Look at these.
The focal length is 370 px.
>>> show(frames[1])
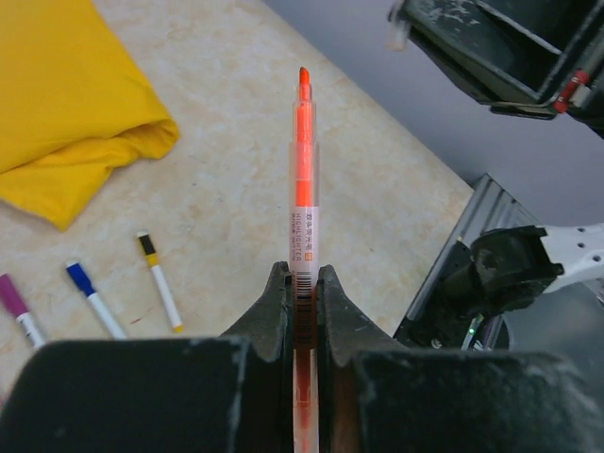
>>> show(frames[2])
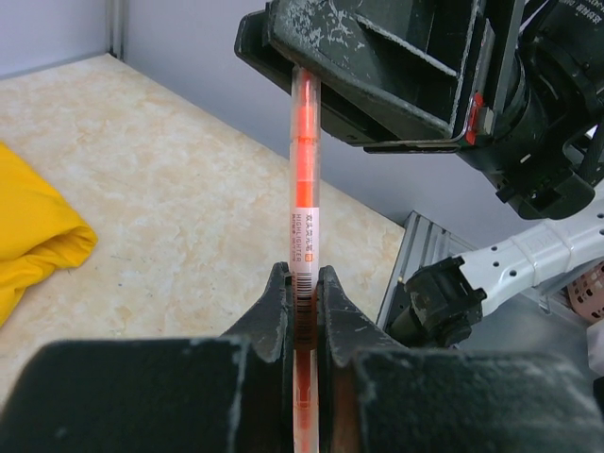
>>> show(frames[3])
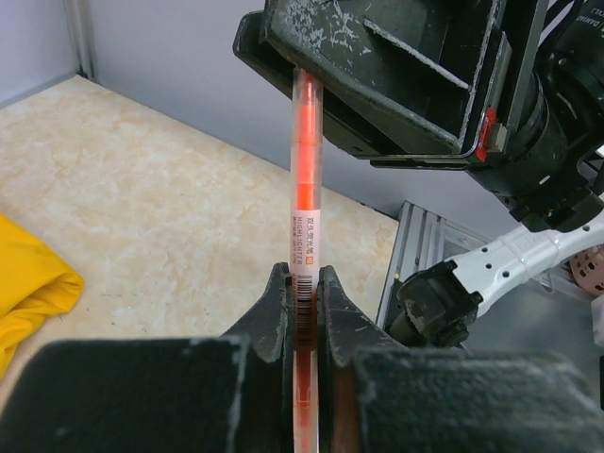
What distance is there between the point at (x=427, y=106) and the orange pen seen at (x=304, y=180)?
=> Measured in 3D, the distance from the point at (x=427, y=106) to the orange pen seen at (x=304, y=180) is 2.2 inches.
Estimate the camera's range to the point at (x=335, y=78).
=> The depth at the point at (x=335, y=78) is 4.2 inches.
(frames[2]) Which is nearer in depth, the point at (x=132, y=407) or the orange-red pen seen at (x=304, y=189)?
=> Between the point at (x=132, y=407) and the orange-red pen seen at (x=304, y=189), the one more in the foreground is the point at (x=132, y=407).
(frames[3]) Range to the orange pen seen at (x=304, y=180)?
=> The estimated depth of the orange pen seen at (x=304, y=180) from the camera is 4.6 inches.
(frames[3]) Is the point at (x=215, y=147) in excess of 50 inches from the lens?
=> Nope.
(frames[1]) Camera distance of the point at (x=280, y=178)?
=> The point at (x=280, y=178) appears at a camera distance of 19.9 inches.
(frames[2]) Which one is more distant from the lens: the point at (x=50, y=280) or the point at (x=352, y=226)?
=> Of the point at (x=50, y=280) and the point at (x=352, y=226), the one sitting further away is the point at (x=352, y=226).
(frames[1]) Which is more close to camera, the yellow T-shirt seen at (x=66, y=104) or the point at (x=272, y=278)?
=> Between the point at (x=272, y=278) and the yellow T-shirt seen at (x=66, y=104), the nearer to the camera turns out to be the point at (x=272, y=278).
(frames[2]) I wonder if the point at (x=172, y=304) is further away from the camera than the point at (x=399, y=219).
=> Nope.
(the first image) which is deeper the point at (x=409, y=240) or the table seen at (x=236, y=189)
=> Of the pair the point at (x=409, y=240) and the table seen at (x=236, y=189), the one farther out is the point at (x=409, y=240).
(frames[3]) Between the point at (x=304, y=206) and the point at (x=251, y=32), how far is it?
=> A straight line from the point at (x=251, y=32) to the point at (x=304, y=206) would be 2.1 inches long.
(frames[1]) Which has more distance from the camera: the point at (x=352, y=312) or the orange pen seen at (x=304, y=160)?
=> From the camera's viewpoint, the farther of the orange pen seen at (x=304, y=160) and the point at (x=352, y=312) is the orange pen seen at (x=304, y=160).
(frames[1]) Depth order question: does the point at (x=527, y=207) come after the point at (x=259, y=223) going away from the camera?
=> Yep.
